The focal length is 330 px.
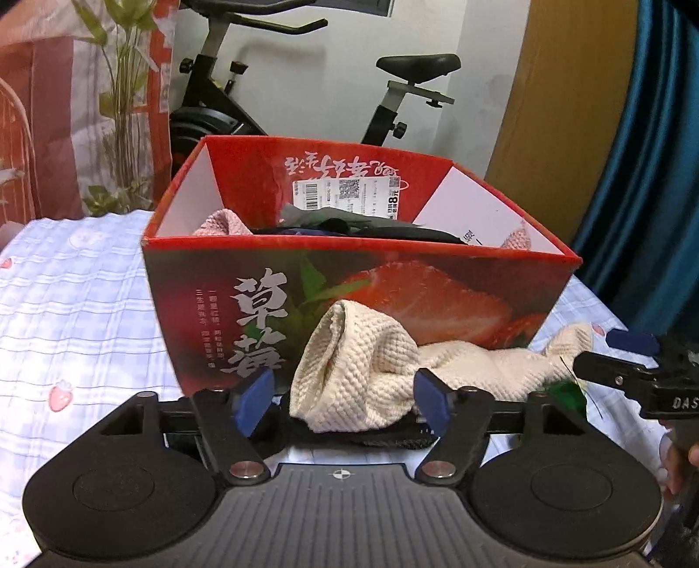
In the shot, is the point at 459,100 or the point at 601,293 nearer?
the point at 601,293

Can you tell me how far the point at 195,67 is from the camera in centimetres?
72.5

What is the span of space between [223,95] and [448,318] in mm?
940

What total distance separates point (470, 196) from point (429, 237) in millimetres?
112

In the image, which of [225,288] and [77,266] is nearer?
[225,288]

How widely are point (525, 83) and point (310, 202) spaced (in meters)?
0.56

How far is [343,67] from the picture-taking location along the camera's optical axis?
97.2 cm

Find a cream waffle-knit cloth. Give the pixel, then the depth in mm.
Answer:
(363, 371), 155 mm

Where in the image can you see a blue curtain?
[647,174]

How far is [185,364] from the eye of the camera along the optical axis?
18.1cm

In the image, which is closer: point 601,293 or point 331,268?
point 331,268

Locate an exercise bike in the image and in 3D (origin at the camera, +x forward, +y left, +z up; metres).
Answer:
[418,68], at (0.712, -0.204, 0.612)

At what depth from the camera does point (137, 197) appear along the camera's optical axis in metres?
0.69

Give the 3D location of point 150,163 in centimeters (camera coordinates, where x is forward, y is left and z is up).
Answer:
(70.6, 51.0, 34.9)

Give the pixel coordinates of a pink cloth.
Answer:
(221,223)

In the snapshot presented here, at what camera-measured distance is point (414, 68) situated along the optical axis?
0.72 meters

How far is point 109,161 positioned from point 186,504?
0.77 metres

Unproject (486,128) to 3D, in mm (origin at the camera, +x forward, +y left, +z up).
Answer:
(775, -408, 473)

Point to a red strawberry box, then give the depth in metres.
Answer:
[393, 297], 0.183 metres

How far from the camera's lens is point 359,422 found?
16.6cm

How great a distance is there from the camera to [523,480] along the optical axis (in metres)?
0.05

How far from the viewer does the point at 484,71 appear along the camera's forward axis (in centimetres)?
75.3
